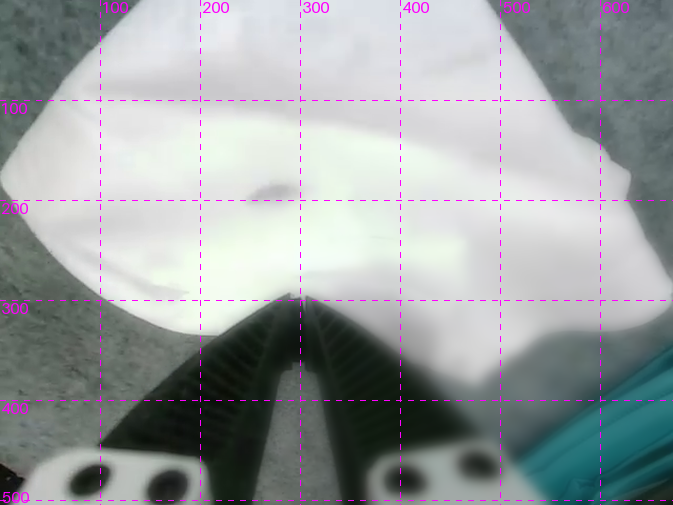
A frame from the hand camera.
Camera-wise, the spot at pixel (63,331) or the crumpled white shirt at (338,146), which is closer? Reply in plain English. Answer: Between the crumpled white shirt at (338,146) and the spot at pixel (63,331), the nearer to the camera turns out to be the crumpled white shirt at (338,146).
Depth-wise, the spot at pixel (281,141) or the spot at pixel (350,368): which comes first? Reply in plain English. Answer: Between the spot at pixel (281,141) and the spot at pixel (350,368), the lens is nearest to the spot at pixel (350,368).
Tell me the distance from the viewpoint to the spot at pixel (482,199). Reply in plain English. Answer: Along the camera's viewing axis, the spot at pixel (482,199) is 16.5 cm out.
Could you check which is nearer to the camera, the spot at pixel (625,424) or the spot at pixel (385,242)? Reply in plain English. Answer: Between the spot at pixel (385,242) and the spot at pixel (625,424), the nearer to the camera turns out to be the spot at pixel (385,242).
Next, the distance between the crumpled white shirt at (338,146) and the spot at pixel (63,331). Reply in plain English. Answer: The spot at pixel (63,331) lies at a distance from the crumpled white shirt at (338,146) of about 14.5 cm.
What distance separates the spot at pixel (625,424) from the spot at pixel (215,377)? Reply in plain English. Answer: As the crow flies, the spot at pixel (625,424) to the spot at pixel (215,377) is 19.7 cm.
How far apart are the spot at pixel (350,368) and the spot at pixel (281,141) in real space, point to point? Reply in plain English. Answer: Between the spot at pixel (350,368) and the spot at pixel (281,141), the distance is 8.6 cm.
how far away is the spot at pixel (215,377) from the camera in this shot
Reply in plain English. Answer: Measured from the camera, the spot at pixel (215,377) is 9.8 cm away.
